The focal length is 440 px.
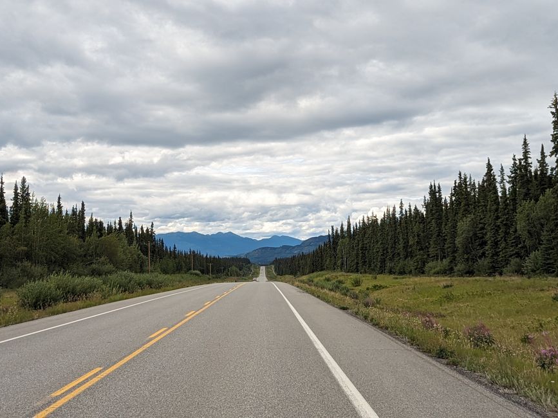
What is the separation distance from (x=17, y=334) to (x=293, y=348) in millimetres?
8275

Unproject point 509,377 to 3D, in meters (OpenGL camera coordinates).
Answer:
(3.57, -2.61, -6.92)

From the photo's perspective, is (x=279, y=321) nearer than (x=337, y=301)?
Yes

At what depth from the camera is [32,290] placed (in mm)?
21602

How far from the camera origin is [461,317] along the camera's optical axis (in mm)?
25335

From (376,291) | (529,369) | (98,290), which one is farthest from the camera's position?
(376,291)

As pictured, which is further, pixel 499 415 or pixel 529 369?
pixel 529 369

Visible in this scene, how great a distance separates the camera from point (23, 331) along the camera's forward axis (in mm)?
13029

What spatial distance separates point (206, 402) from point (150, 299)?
74.1 feet

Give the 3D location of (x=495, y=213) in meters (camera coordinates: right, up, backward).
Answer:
(34.34, -0.67, -70.90)

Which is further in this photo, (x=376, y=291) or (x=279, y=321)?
(x=376, y=291)

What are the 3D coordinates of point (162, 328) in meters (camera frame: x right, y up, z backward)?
(-3.38, -3.46, -12.83)

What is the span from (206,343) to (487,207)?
74.6 m

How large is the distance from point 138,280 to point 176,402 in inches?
1469

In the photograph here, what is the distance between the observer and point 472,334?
11.5 m

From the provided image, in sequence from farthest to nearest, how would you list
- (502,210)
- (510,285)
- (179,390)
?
1. (502,210)
2. (510,285)
3. (179,390)

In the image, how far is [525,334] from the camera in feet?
55.3

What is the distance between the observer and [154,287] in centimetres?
4320

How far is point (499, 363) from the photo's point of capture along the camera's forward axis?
7948 millimetres

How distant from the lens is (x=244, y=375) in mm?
7034

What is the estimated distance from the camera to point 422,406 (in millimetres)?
5494

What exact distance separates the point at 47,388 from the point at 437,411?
207 inches

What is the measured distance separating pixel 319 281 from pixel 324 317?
3913 centimetres
